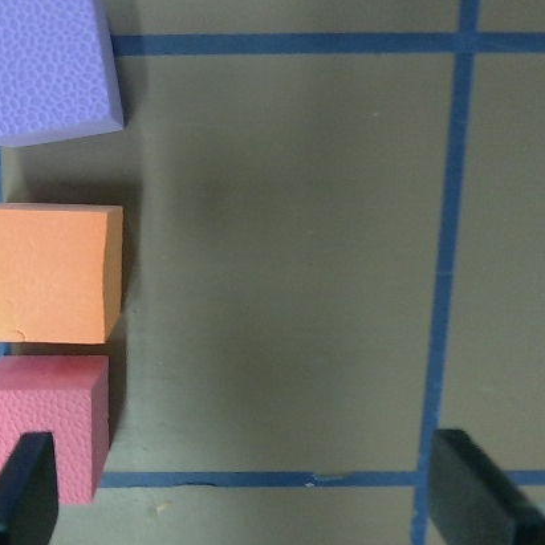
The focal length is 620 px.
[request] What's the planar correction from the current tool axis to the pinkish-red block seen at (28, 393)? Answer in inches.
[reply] 3.6 inches left, 1.4 inches down.
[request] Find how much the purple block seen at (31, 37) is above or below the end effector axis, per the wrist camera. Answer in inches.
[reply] 4.7 inches up.
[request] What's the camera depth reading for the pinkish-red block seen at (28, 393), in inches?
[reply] About 11.3 inches.
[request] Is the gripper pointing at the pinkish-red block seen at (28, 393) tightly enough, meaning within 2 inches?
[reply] No.
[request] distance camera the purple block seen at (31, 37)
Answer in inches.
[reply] About 9.9 inches.
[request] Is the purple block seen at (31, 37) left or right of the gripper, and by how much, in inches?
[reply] 3.2 inches left.
